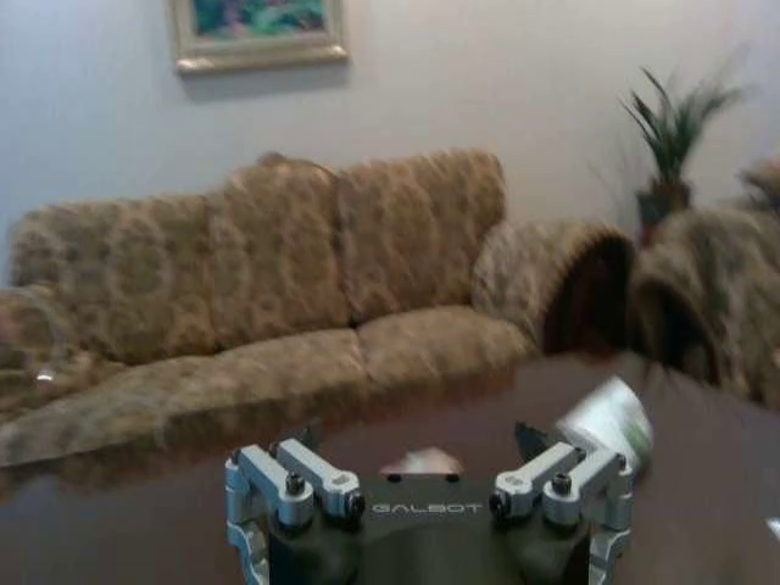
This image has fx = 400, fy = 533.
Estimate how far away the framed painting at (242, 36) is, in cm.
181.5
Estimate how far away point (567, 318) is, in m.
1.19
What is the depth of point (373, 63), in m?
1.96
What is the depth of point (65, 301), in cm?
149.7
